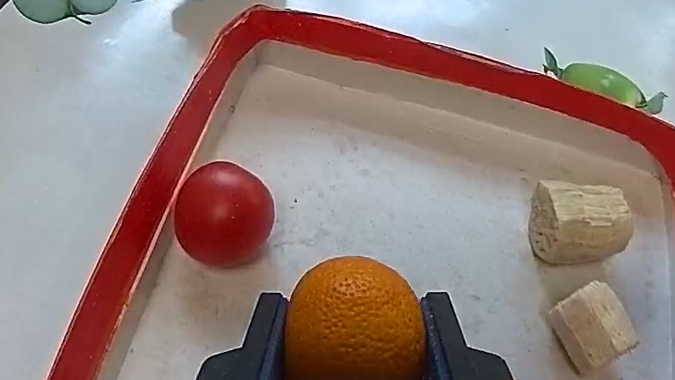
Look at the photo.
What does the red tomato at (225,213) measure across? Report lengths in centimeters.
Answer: 3.1
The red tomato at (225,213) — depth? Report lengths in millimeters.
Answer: 161
